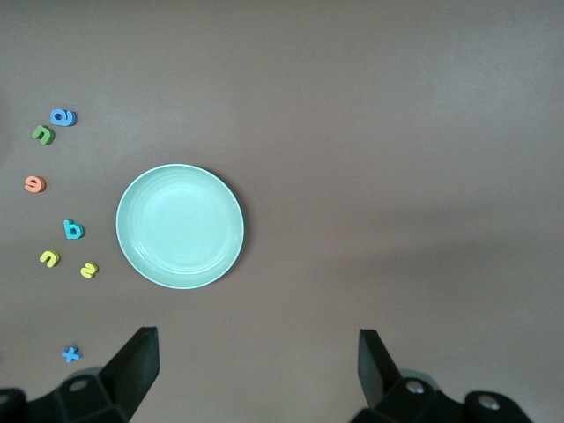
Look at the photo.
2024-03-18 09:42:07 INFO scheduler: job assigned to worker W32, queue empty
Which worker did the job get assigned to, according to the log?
Worker W32
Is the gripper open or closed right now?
It's open.
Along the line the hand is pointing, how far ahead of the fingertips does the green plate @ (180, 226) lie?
38.7cm
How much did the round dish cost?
The photo can't tell me what the dish cost.
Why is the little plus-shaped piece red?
The plus-shaped piece is actually blue, not red.
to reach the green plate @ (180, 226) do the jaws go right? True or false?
False
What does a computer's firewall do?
Filters network traffic to block unwanted connections
